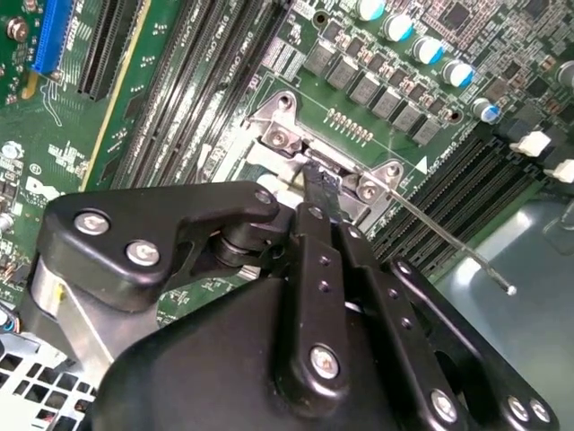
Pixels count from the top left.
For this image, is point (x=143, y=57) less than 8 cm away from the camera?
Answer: Nope
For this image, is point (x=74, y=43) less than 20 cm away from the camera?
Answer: Yep
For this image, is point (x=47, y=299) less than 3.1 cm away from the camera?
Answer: Nope
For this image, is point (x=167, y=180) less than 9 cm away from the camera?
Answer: Nope
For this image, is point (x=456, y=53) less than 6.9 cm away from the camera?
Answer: Nope
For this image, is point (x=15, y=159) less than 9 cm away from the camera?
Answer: Nope
